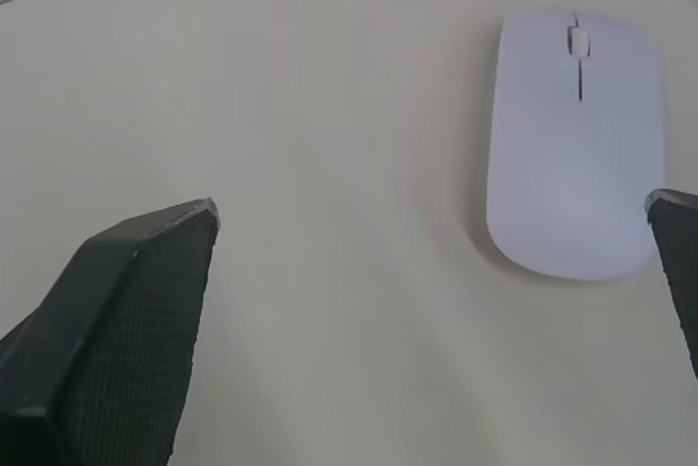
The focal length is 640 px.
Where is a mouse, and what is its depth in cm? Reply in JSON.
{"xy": [577, 123], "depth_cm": 22.0}
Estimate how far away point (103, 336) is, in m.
0.062
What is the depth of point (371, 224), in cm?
21.6
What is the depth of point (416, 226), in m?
0.215
